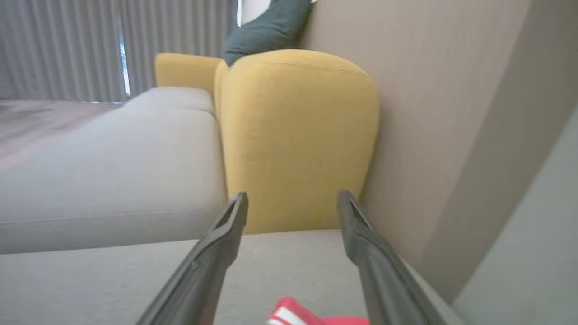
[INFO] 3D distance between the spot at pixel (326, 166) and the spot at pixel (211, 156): 453 millimetres
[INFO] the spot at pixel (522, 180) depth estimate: 266 millimetres
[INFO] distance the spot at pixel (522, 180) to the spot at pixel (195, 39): 3626 millimetres
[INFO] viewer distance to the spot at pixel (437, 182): 369 millimetres
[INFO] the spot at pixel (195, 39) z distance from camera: 2937 millimetres
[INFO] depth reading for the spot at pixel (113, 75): 2833 millimetres
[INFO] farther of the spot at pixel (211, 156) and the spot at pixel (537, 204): The spot at pixel (211, 156)
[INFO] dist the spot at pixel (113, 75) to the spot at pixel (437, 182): 3808 millimetres
